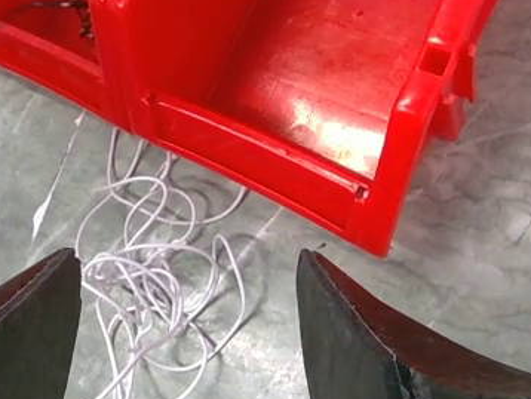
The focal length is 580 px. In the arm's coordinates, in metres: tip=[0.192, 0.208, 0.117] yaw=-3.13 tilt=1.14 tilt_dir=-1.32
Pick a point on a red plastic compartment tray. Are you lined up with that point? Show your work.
Red plastic compartment tray: pixel (291, 49)
Going straight down, the gripper lands at: (318, 282)
Error right in the image ≈ -0.007 m
Error up in the image ≈ 0.103 m
Image right, in the arm's axes = (cos(yaw), sin(yaw)) = (cos(-3.13), sin(-3.13)) = (-1.000, -0.012)
Image up, in the arm's axes = (-sin(yaw), cos(yaw)) = (0.012, -1.000)
Move = error right × image right + error up × image up = -0.007 × (-1.000, -0.012) + 0.103 × (0.012, -1.000) = (0.008, -0.103) m
Target = tip + move = (0.192, 0.208) + (0.008, -0.103) = (0.200, 0.105) m
Distance to move = √(0.008² + (-0.103)²) = 0.103 m
Lined up (within 0.02 m)? 0.103 ≥ 0.02, so no
